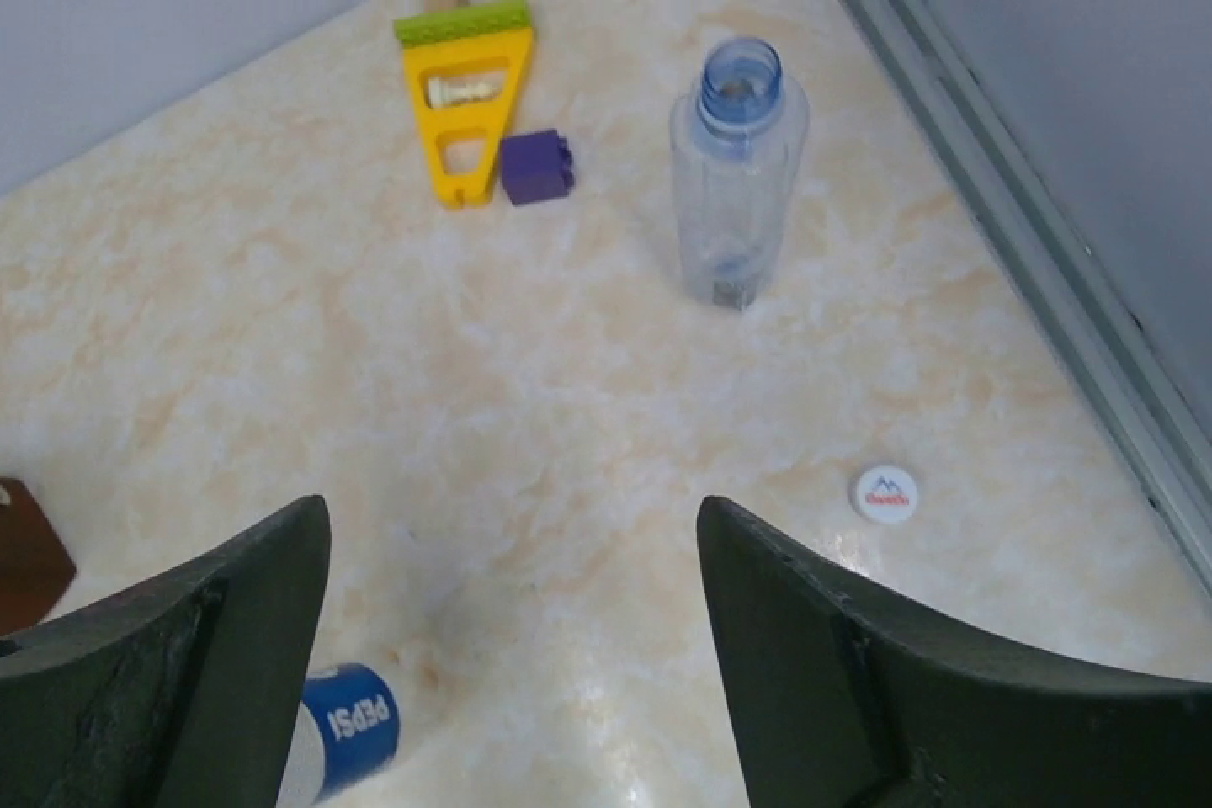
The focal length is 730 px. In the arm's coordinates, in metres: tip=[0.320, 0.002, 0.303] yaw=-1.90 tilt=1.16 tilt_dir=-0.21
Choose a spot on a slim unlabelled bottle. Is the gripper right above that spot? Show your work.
Slim unlabelled bottle: pixel (743, 113)
Spot straight below the gripper: (652, 575)
Offset right in the image: about 0.059 m
Offset up in the image: about 0.164 m
Image right, in the arm's axes = (cos(yaw), sin(yaw)) = (cos(-1.90), sin(-1.90)) = (-0.323, -0.946)
Image up, in the arm's axes = (-sin(yaw), cos(yaw)) = (0.946, -0.323)
Move = offset right * image right + offset up * image up = 0.059 * (-0.323, -0.946) + 0.164 * (0.946, -0.323) = (0.136, -0.109) m
Goal = tip + move = (0.320, 0.002) + (0.136, -0.109) = (0.456, -0.107) m
Length of the move = sqrt(0.136^2 + (-0.109)^2) = 0.174 m
Lined up (within 0.02 m)? 0.174 >= 0.02, so no
